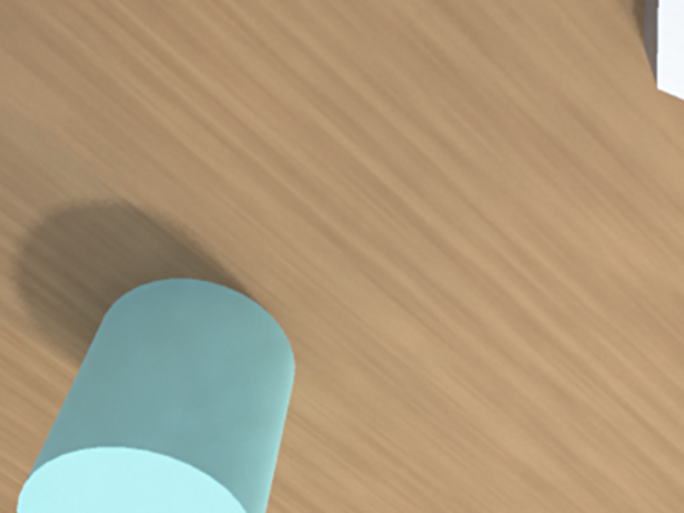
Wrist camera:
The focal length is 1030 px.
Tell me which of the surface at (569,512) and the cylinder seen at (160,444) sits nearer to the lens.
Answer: The cylinder seen at (160,444).
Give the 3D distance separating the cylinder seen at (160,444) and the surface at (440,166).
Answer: 7.6 centimetres.
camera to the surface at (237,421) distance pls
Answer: 20.2 centimetres.
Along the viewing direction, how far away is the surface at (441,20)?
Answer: 18.9 centimetres.
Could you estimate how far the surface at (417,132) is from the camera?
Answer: 20.2 centimetres.
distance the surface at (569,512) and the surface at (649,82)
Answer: 11.8 centimetres.
